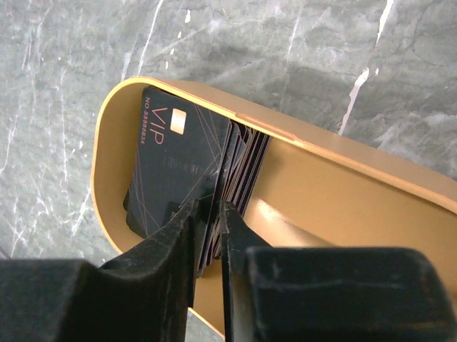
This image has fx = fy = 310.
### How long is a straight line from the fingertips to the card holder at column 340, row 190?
It's 60 millimetres.

